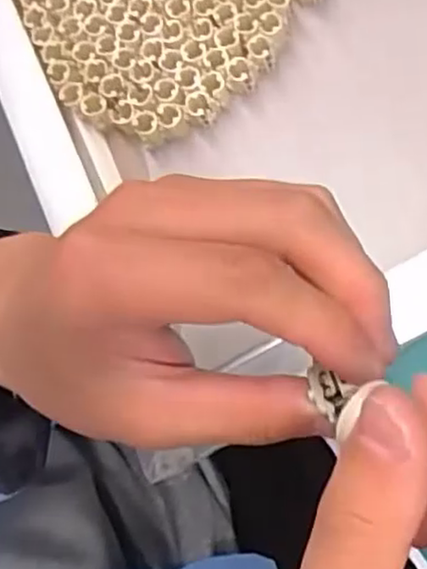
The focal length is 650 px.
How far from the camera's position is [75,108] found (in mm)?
380

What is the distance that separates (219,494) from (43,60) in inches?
11.58

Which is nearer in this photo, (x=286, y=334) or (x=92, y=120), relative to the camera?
(x=286, y=334)

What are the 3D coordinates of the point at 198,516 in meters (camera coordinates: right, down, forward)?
(-0.006, 0.146, 0.455)

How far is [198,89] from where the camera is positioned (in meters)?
0.360

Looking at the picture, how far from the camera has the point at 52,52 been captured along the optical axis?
1.272 ft

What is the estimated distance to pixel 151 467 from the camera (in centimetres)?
33.3

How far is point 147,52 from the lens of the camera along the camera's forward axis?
37.0cm

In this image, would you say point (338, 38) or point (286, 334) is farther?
point (338, 38)

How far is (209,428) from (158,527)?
28.3 cm

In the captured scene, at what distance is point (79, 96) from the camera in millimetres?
375

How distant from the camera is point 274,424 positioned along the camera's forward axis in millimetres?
192

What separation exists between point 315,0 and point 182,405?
271mm

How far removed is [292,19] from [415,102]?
0.300ft

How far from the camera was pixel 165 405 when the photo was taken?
0.196m

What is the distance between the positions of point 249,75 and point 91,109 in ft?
0.297

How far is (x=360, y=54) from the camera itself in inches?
14.89

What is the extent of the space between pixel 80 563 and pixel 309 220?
0.726ft

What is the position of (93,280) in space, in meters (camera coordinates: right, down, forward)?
(-0.029, -0.002, 0.177)

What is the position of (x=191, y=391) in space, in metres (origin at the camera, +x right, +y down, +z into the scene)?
(-0.005, 0.029, 0.196)
